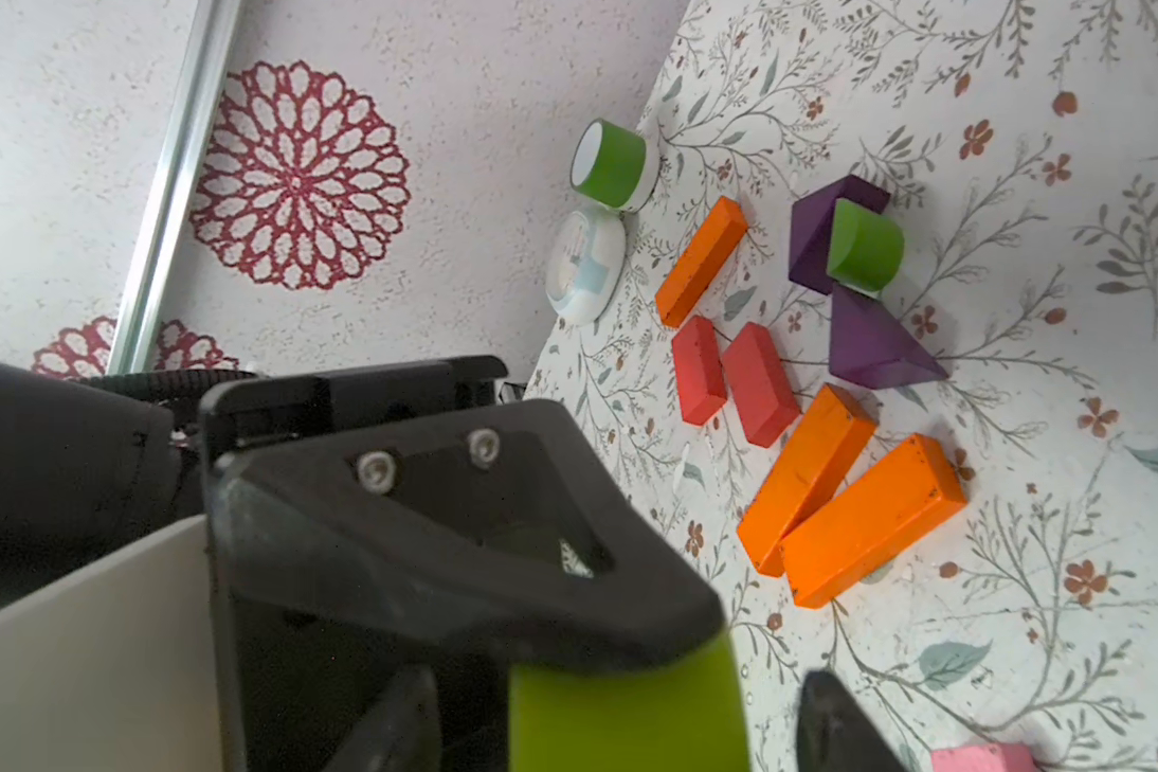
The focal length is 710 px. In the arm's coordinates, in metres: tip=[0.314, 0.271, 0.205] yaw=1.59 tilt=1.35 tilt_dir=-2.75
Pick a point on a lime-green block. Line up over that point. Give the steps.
Lime-green block: pixel (628, 749)
Spot straight below the gripper: (620, 715)
Offset right in the image ~ 0.008 m
Offset up in the image ~ -0.005 m
Image right, in the arm's axes = (cos(yaw), sin(yaw)) = (cos(1.59), sin(1.59)) = (-0.019, 1.000)
Image up, in the arm's axes = (-sin(yaw), cos(yaw)) = (-1.000, -0.019)
Move = offset right * image right + offset up * image up = 0.008 * (-0.019, 1.000) + (-0.005) * (-1.000, -0.019) = (0.005, 0.008) m
Target = tip + move = (0.314, 0.271) + (0.005, 0.008) = (0.319, 0.279) m
Distance to move = sqrt(0.005**2 + 0.008**2) = 0.009 m
Already lined up (within 0.02 m)? 0.009 < 0.02, so yes
